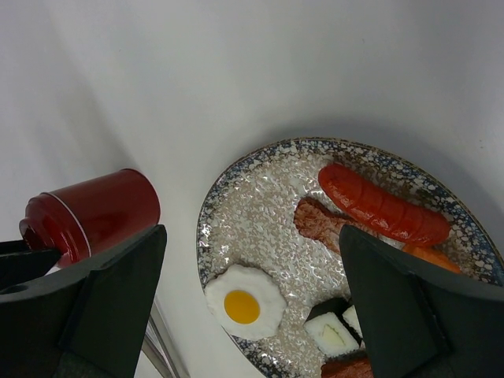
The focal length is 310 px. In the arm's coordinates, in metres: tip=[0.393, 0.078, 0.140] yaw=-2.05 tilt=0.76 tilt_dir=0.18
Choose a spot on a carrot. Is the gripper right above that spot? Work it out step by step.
Carrot: at (439, 257)
Spot straight below the gripper: (319, 184)
Error right in the image ≈ 0.085 m
Error up in the image ≈ -0.043 m
Image right, in the arm's axes = (cos(yaw), sin(yaw)) = (cos(-2.05), sin(-2.05)) = (-0.461, -0.887)
Image up, in the arm's axes = (-sin(yaw), cos(yaw)) = (0.887, -0.461)
Move = error right × image right + error up × image up = 0.085 × (-0.461, -0.887) + (-0.043) × (0.887, -0.461) = (-0.077, -0.056) m
New position = tip + move = (0.393, 0.078) + (-0.077, -0.056) = (0.316, 0.022) m
Length of the move = √((-0.077)² + (-0.056)²) = 0.095 m
Lined up (within 0.02 m)? 0.095 ≥ 0.02, so no
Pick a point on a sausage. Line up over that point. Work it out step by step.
Sausage: at (405, 222)
Spot straight below the gripper: (319, 184)
Error right in the image ≈ 0.062 m
Error up in the image ≈ -0.019 m
Image right, in the arm's axes = (cos(yaw), sin(yaw)) = (cos(-2.05), sin(-2.05)) = (-0.461, -0.887)
Image up, in the arm's axes = (-sin(yaw), cos(yaw)) = (0.887, -0.461)
Move = error right × image right + error up × image up = 0.062 × (-0.461, -0.887) + (-0.019) × (0.887, -0.461) = (-0.045, -0.046) m
New position = tip + move = (0.393, 0.078) + (-0.045, -0.046) = (0.348, 0.032) m
Length of the move = √((-0.045)² + (-0.046)²) = 0.064 m
Lined up before moving (within 0.02 m)? 0.064 ≥ 0.02, so no
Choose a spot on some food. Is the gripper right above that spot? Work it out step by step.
Food: at (246, 301)
Spot straight below the gripper: (319, 184)
Error right in the image ≈ -0.076 m
Error up in the image ≈ -0.138 m
Image right, in the arm's axes = (cos(yaw), sin(yaw)) = (cos(-2.05), sin(-2.05)) = (-0.461, -0.887)
Image up, in the arm's axes = (-sin(yaw), cos(yaw)) = (0.887, -0.461)
Move = error right × image right + error up × image up = -0.076 × (-0.461, -0.887) + (-0.138) × (0.887, -0.461) = (-0.087, 0.131) m
New position = tip + move = (0.393, 0.078) + (-0.087, 0.131) = (0.306, 0.209) m
Length of the move = √((-0.087)² + 0.131²) = 0.157 m
Lined up (within 0.02 m)? 0.157 ≥ 0.02, so no
